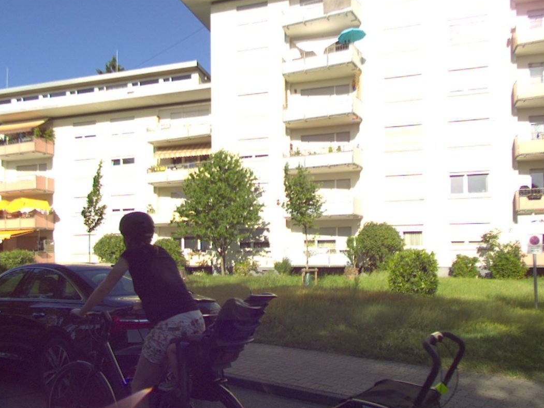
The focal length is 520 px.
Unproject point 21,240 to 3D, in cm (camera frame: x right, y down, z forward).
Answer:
(-1833, 258, 3650)

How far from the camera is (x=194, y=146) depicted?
34330 mm

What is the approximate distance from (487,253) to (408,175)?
586cm

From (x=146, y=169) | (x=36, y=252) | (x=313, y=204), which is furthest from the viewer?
(x=36, y=252)

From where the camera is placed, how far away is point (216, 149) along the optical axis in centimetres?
3322

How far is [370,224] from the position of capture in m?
30.1

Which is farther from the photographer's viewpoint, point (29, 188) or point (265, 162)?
point (29, 188)

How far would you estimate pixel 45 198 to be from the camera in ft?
124

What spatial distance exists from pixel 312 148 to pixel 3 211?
23886 mm

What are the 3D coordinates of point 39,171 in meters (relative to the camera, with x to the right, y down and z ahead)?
(-18.22, -2.46, 39.51)

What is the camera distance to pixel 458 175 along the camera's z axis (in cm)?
2914

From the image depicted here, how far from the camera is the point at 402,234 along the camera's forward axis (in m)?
29.7

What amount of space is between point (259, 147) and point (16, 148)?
19183 millimetres

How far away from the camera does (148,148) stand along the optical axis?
116 ft

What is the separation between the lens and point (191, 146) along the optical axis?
3433cm

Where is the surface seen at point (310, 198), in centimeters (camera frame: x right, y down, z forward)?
(142, -19, 1939)

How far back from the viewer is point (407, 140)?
3021cm

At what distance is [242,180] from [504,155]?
1420cm

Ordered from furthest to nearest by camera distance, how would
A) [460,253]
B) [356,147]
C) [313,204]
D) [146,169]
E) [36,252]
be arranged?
1. [36,252]
2. [146,169]
3. [356,147]
4. [460,253]
5. [313,204]

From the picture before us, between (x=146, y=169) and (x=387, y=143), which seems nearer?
(x=387, y=143)

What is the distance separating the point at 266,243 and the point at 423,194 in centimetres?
945

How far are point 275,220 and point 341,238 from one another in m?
4.15

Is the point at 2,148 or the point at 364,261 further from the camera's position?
the point at 2,148
